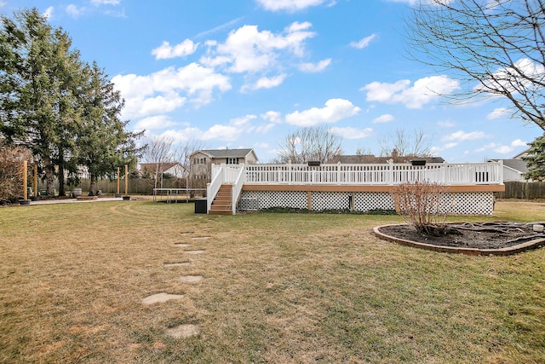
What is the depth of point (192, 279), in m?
3.623
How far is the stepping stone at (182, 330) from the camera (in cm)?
235.7
